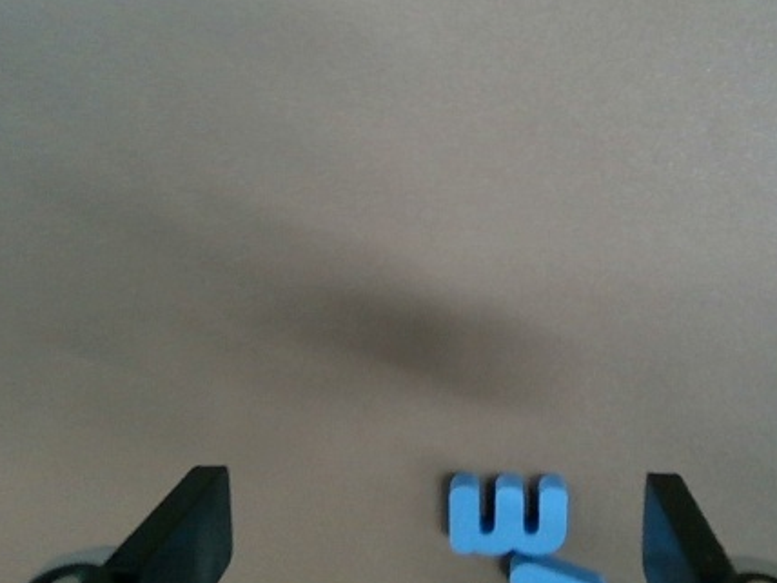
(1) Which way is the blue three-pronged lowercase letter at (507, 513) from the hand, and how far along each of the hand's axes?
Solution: 1.8 cm right, then 2.7 cm down, then 5.2 cm forward
